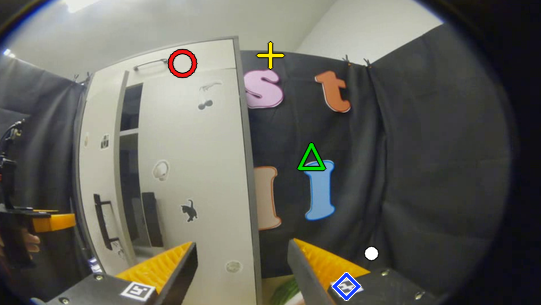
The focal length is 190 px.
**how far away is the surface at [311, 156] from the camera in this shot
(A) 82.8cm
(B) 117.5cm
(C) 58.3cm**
(A) 82.8cm

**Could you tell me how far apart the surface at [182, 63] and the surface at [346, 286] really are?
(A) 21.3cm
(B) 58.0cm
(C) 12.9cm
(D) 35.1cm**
(B) 58.0cm

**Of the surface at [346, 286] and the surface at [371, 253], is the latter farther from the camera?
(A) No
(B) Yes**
(B) Yes

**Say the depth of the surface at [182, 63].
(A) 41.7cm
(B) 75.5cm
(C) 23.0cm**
(A) 41.7cm

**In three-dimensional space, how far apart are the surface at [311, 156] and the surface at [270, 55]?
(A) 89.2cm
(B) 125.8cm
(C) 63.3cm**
(C) 63.3cm

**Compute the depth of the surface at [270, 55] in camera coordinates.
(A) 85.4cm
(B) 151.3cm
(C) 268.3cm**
(A) 85.4cm

